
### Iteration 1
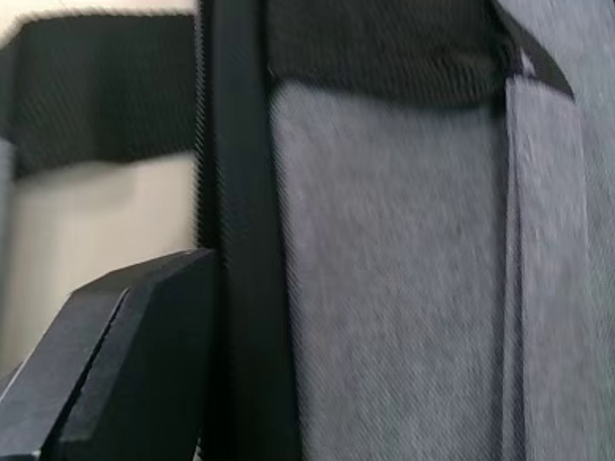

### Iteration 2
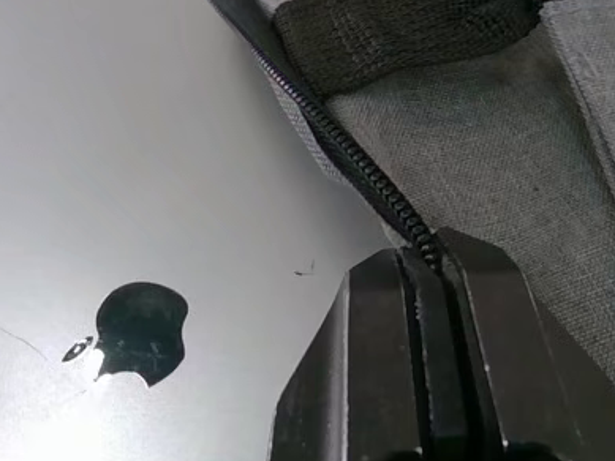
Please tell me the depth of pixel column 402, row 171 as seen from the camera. 11 centimeters
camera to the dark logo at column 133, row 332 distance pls 15 centimeters
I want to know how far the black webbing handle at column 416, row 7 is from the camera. 12 centimeters
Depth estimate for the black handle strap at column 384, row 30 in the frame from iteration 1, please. 12 centimeters
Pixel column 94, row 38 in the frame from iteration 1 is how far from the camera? 13 centimeters
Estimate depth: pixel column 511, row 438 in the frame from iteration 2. 6 centimeters
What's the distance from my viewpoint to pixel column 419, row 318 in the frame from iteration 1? 11 centimeters
